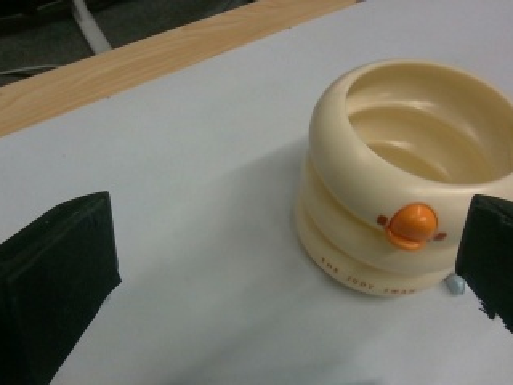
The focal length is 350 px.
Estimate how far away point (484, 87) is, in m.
0.165
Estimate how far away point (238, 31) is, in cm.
39.6
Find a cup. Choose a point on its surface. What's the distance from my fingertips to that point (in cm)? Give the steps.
Where the fingertips would meet: at (282, 216), depth ~ 11.4 cm
Cup: at (424, 140), depth ~ 21.0 cm
Ahead = object depth - fingertip depth = 21.0 - 11.4 = 9.6 cm
Right of the fingertips ~ 9.4 cm
Down from the fingertips ~ -3.9 cm
Total distance = sqrt(ahead**2 + right**2 + down**2) = sqrt(9.6**2 + 9.4**2 + (-3.9)**2) = 14.0 cm
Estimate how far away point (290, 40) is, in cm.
35.4
